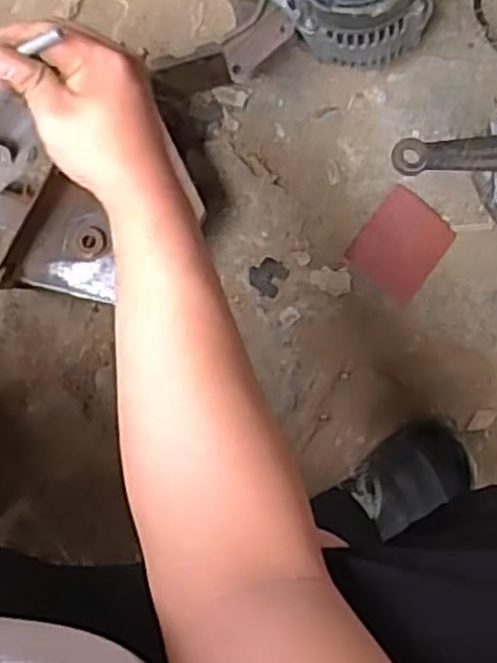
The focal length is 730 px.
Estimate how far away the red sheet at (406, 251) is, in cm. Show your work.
Opposite edges: (429, 205), (372, 284)
Physical size ≈ 10.7 cm
Apparent size = √((429 − 372)² + (284 − 205)²) = 97 px
Distance = focal length × physical size / apparent size = 730 × 10.7 / 97 = 80.5 cm
